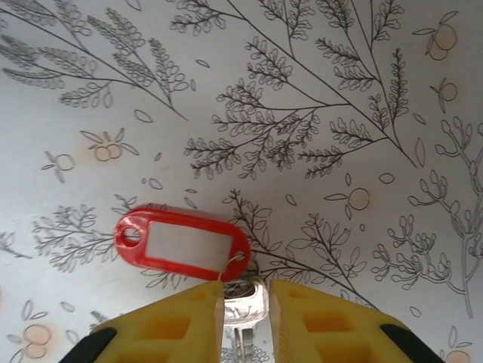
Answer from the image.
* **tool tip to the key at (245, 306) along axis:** 1.4 centimeters
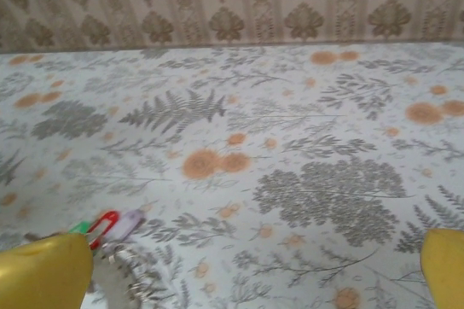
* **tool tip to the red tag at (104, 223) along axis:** 21.0 centimeters
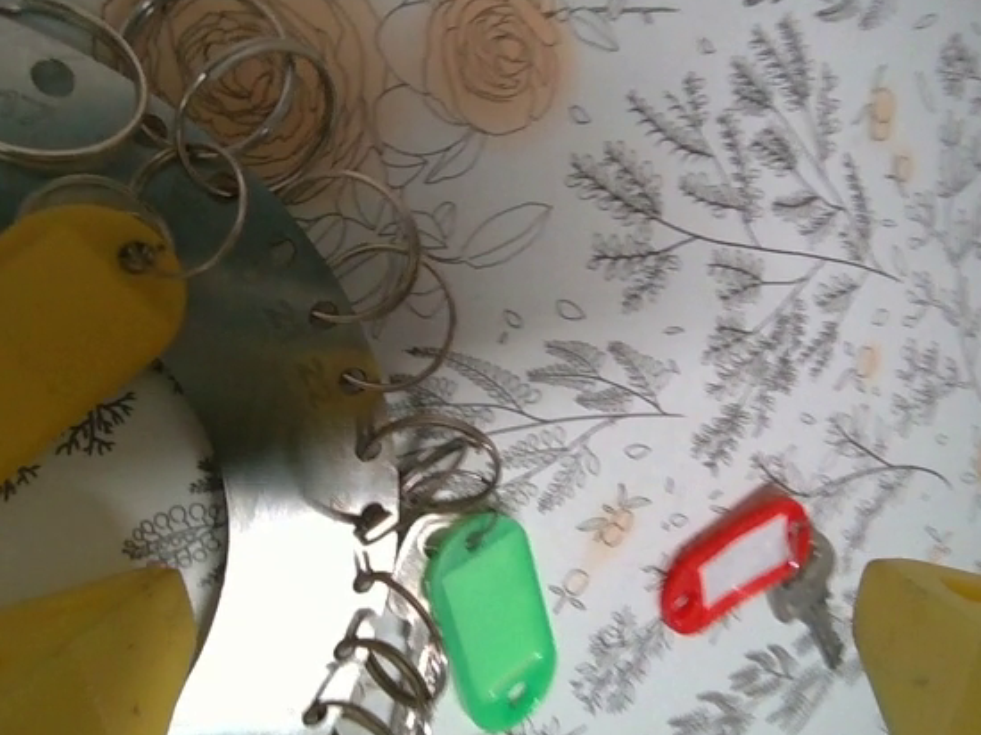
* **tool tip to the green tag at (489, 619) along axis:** 2.5 centimeters
